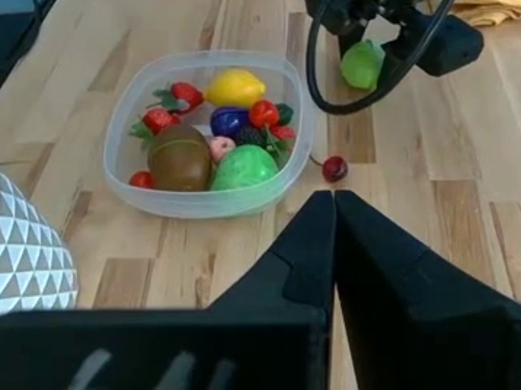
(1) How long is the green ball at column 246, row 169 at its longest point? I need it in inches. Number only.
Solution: 1.9
